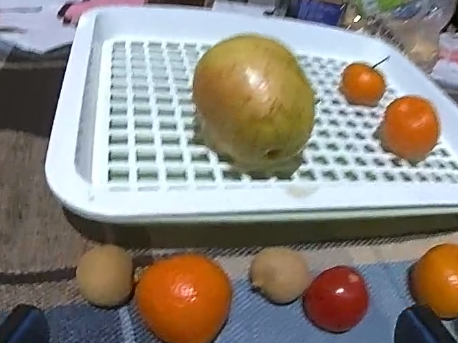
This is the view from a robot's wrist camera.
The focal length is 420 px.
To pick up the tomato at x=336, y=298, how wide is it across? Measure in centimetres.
about 3.0 cm

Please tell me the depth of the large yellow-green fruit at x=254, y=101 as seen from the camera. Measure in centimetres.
about 20.3 cm

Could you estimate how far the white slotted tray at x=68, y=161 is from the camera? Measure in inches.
about 7.3 in

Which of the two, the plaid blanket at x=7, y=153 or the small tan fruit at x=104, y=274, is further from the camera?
the plaid blanket

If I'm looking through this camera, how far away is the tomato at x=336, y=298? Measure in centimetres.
about 17.1 cm

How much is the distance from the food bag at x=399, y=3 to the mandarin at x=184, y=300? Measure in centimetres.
about 43.5 cm

